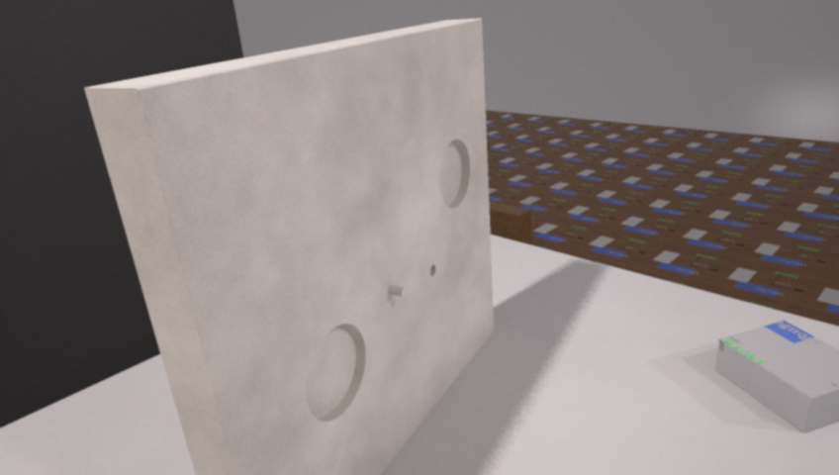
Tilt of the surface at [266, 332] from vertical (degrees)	0 deg
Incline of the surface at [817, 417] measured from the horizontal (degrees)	90 deg
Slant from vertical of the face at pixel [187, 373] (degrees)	0 deg
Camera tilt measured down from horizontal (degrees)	22 deg
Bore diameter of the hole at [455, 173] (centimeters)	4 centimetres
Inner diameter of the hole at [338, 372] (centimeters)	4 centimetres
